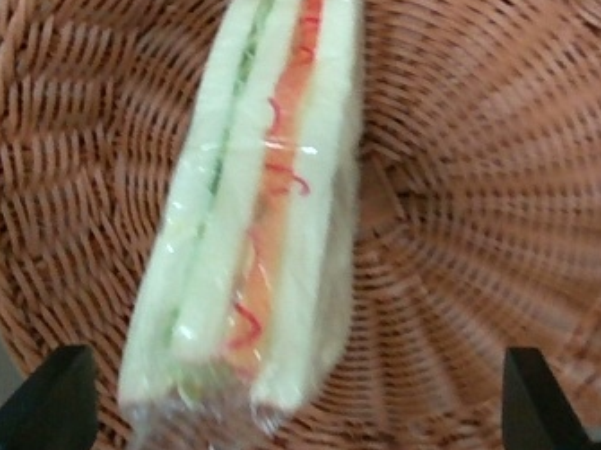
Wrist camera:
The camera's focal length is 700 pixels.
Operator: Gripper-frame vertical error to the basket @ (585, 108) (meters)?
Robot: 0.05 up
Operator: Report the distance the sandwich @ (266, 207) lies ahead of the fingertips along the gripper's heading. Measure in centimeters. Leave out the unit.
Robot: 4
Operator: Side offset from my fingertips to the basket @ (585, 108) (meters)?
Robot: 0.10 to the right
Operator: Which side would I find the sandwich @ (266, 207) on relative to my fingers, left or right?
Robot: left
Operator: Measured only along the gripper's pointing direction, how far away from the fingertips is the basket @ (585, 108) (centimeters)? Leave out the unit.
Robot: 11
